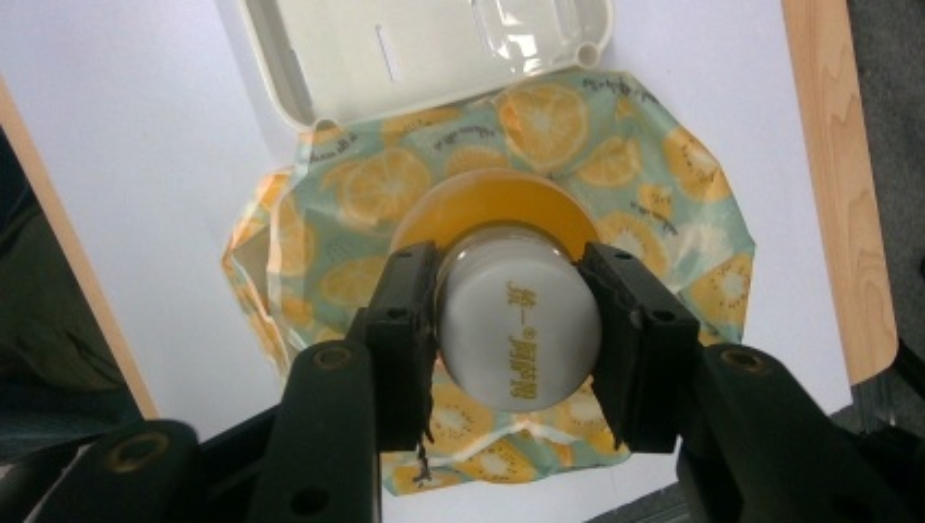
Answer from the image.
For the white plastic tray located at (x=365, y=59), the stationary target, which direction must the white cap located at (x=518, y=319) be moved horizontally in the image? left
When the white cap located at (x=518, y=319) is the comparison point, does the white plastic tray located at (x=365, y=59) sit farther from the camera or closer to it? farther
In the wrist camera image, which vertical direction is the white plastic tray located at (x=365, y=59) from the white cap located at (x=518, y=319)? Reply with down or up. up
